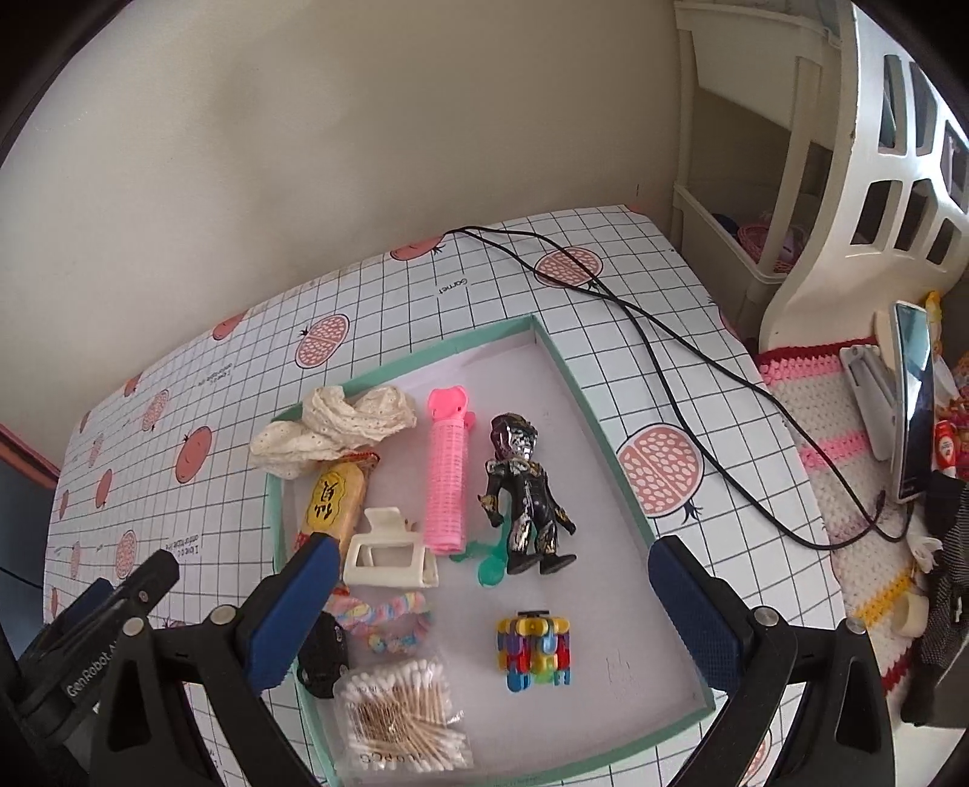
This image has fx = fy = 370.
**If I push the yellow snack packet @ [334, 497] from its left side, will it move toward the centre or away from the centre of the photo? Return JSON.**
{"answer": "toward the centre"}

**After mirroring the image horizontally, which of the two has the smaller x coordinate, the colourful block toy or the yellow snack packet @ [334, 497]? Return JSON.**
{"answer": "the colourful block toy"}

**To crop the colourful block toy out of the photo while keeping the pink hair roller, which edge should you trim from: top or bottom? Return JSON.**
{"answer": "bottom"}

